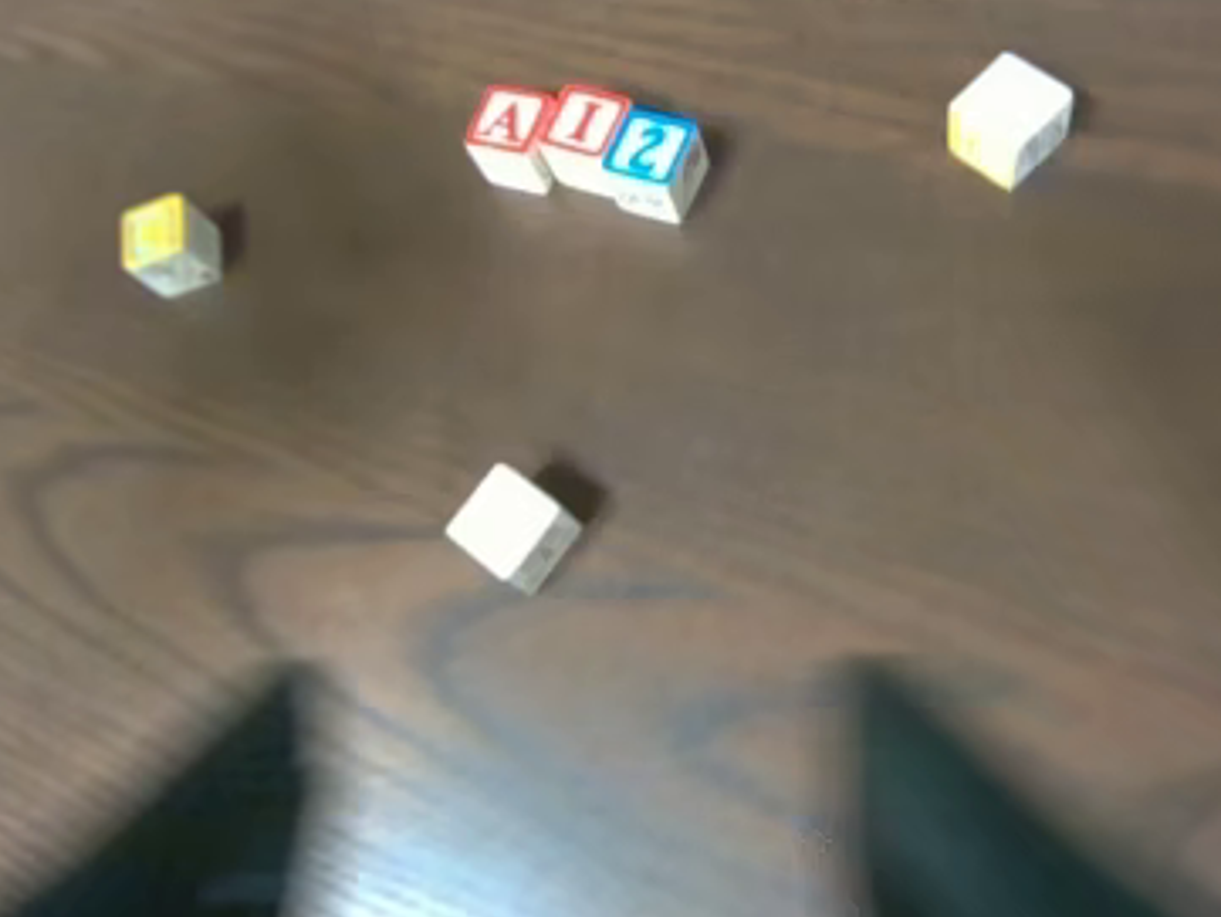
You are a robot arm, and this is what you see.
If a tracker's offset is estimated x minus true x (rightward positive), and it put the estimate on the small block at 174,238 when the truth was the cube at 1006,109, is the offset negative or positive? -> negative
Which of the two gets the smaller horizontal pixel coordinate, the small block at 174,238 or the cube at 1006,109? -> the small block
